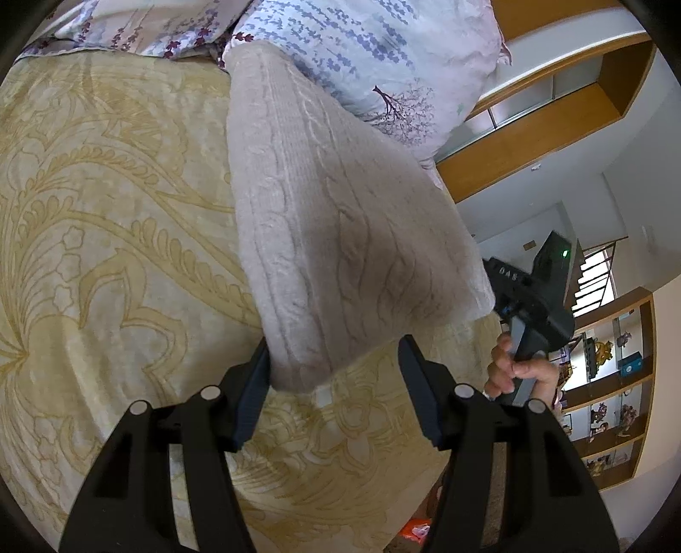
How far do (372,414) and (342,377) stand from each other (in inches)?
1.42

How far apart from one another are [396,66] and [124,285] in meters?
0.310

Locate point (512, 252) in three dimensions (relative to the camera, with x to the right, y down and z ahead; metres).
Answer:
(2.924, -0.436, 3.696)

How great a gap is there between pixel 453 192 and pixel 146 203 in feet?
5.787

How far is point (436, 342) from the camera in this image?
24.1 centimetres

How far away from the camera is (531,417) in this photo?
2.21 inches

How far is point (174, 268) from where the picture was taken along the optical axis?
0.325ft

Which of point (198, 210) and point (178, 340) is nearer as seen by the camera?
point (178, 340)

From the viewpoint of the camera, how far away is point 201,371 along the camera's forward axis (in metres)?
0.092

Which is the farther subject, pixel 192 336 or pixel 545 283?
pixel 545 283

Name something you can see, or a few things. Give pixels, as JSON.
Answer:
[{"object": "bed", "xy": [106, 212]}, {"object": "pillow", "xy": [383, 51]}, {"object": "knitted sweater", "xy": [340, 238]}]

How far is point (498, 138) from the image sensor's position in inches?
49.60

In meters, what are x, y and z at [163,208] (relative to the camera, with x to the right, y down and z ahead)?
(-0.085, -0.033, 0.102)

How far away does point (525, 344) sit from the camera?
21.5cm

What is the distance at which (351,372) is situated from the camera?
6.10 inches

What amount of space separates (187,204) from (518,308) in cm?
29.0

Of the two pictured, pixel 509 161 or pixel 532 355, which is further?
pixel 509 161

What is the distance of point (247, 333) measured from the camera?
0.114m
